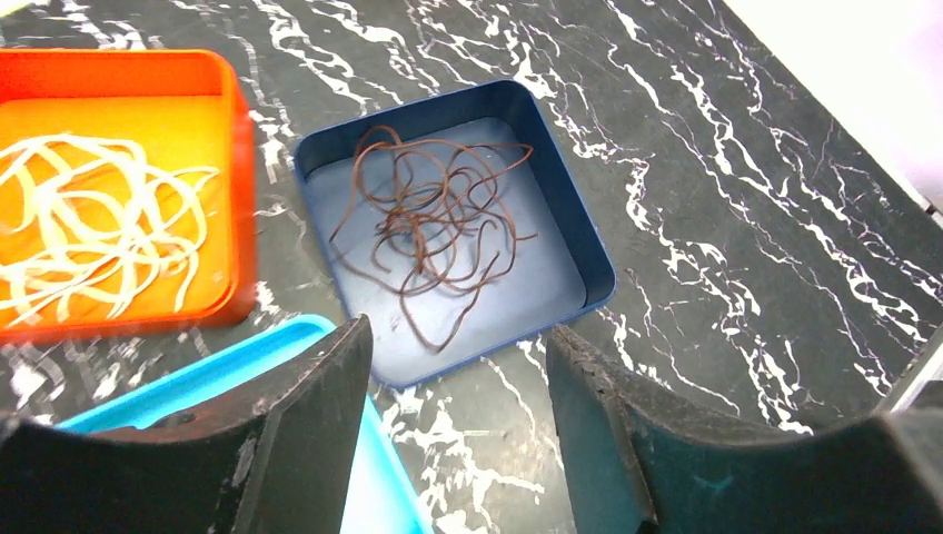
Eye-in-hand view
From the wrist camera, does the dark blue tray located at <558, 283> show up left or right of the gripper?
Right.
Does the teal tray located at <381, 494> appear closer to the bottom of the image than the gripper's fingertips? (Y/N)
Y.
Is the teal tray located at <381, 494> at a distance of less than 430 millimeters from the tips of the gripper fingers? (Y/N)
Y.
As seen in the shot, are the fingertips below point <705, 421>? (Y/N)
N.
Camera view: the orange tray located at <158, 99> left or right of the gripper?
Left.
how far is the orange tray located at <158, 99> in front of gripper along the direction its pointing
256 millimeters.
